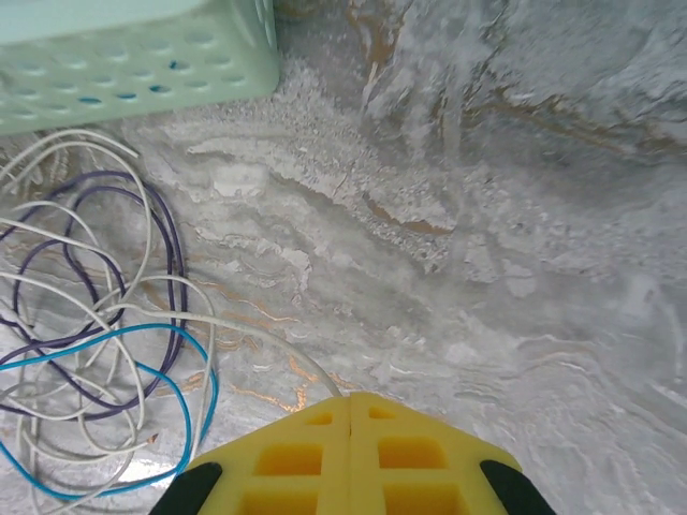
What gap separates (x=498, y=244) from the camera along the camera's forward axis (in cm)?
17.0

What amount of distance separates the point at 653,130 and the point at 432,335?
0.121 metres

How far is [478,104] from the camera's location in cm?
17.4

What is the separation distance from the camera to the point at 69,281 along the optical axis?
0.187 m

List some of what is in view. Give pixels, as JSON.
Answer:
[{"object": "white cable", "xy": [269, 335]}]

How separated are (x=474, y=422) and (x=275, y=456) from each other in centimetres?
12.0

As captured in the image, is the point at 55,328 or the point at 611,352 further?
the point at 55,328

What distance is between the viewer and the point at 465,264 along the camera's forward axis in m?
0.171

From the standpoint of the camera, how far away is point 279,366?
0.578 feet

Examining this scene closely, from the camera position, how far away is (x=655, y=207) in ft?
0.542

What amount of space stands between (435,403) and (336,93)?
137mm

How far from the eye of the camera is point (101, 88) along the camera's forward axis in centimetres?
15.2

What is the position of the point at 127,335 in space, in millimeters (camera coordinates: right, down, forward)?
(-96, 34, 183)

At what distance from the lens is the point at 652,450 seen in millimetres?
161

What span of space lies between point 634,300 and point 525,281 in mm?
43

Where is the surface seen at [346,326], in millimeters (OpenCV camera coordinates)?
(1, 29, 175)

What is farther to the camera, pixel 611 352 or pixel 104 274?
pixel 104 274
